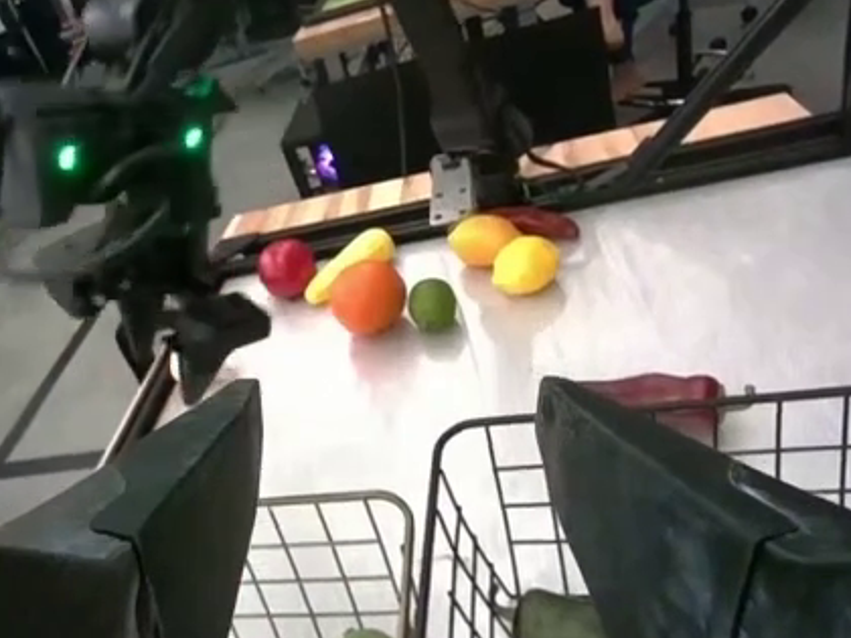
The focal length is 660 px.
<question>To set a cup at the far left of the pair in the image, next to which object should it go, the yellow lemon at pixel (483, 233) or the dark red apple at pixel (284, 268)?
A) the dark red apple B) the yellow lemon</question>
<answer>A</answer>
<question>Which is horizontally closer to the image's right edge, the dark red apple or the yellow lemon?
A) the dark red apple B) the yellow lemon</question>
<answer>B</answer>
